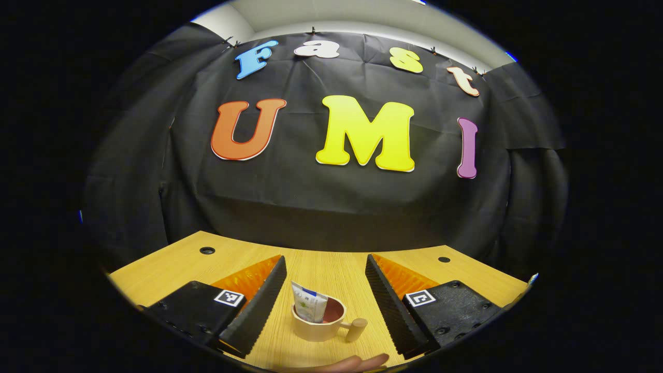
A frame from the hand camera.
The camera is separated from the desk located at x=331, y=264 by 42 cm.
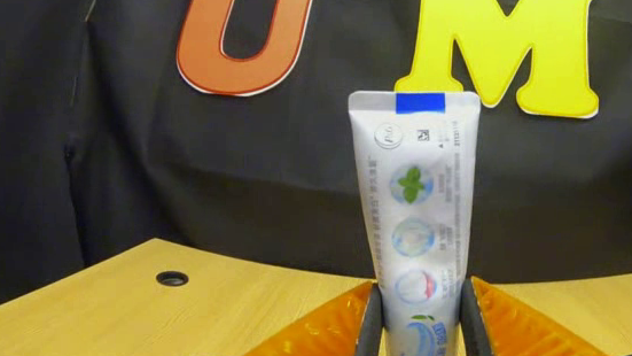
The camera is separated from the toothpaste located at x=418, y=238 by 12 cm.
